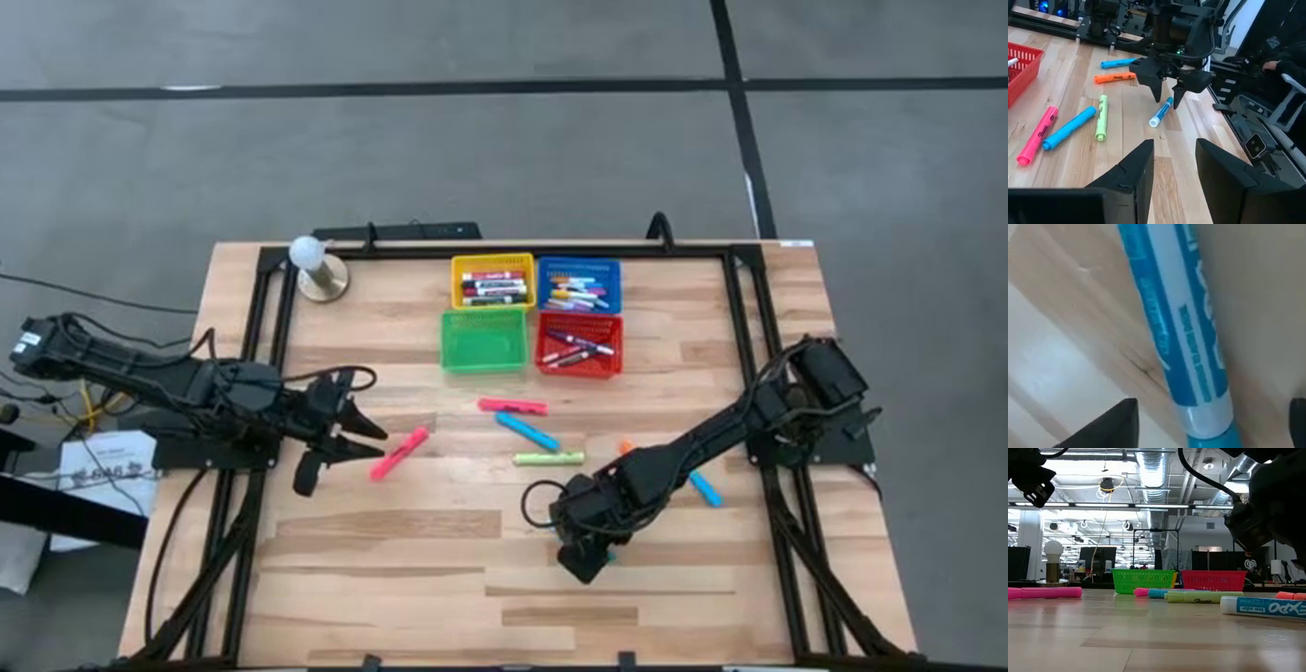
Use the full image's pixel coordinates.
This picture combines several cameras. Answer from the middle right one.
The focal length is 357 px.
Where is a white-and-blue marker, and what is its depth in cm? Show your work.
Location: (1172, 314)
Edges: (1149, 329), (1211, 312)
Size in the image = sqrt((1211 - 1149)^2 + (329 - 312)^2) = 64 px
Real size ≈ 1.5 cm
Depth = focal length * real size / size in the image = 357 * 1.5 / 64 = 8.4 cm
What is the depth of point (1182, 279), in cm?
7.7
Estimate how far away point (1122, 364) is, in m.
0.097
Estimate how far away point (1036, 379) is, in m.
0.107
